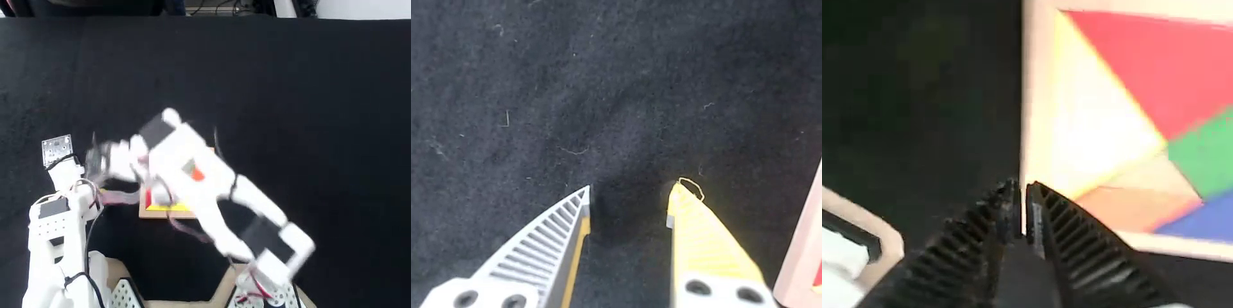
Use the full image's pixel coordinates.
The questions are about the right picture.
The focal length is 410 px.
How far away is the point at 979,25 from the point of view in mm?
161

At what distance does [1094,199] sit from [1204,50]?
8.6cm

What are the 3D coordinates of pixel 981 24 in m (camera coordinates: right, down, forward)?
(-0.018, -0.051, 0.160)

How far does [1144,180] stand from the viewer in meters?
0.193

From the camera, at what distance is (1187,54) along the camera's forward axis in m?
0.158

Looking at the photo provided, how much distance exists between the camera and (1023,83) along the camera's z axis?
0.563ft

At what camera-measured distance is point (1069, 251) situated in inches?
3.89

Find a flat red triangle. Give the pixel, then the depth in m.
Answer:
(1188, 65), 0.160 m

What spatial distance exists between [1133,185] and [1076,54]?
0.072m

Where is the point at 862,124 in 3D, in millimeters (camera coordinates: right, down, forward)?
(-75, -14, 191)

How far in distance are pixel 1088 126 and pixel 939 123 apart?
67mm

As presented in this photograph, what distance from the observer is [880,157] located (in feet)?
0.656

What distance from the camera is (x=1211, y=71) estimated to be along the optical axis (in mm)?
161

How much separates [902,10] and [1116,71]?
0.088 m

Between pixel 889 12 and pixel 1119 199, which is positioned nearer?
pixel 889 12

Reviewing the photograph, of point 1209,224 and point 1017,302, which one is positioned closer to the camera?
point 1209,224

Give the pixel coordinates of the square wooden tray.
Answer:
[1037, 65]

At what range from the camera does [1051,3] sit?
0.495 ft

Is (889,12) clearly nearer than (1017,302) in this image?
Yes
